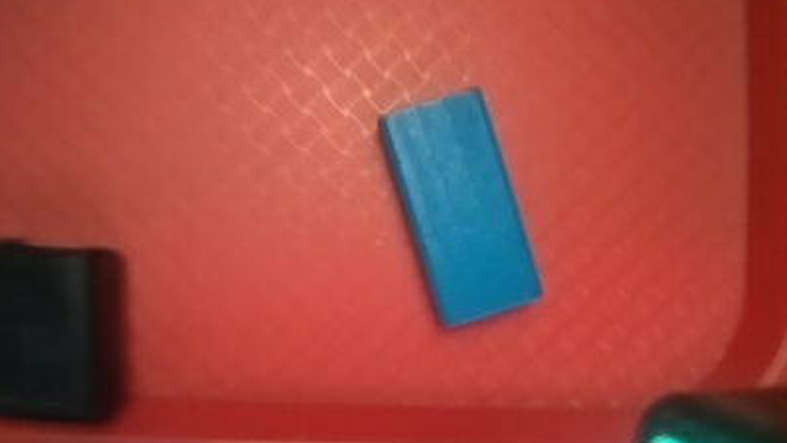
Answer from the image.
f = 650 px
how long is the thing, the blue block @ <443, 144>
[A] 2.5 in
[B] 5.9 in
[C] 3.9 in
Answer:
A
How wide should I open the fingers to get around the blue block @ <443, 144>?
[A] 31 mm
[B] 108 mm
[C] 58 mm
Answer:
A
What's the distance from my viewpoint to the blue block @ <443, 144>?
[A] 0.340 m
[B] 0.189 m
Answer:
B
